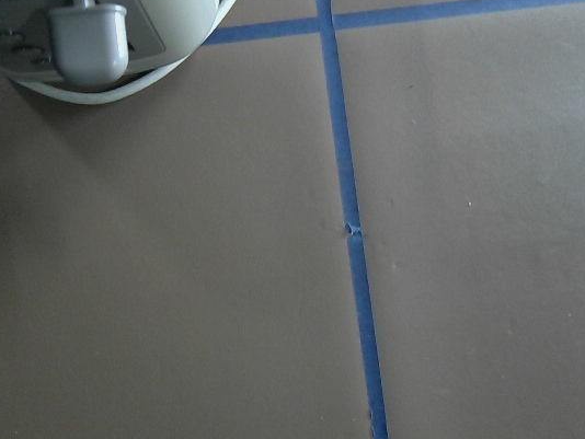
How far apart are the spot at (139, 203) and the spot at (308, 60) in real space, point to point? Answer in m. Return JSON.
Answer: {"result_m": 0.138}
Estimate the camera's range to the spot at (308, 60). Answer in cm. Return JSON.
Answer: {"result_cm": 31.8}
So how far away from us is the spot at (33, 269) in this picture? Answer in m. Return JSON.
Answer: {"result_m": 0.307}
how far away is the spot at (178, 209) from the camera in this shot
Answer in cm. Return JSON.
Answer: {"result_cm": 31.4}
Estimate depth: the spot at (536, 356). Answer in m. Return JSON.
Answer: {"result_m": 0.336}
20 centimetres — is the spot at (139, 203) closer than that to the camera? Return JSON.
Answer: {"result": false}
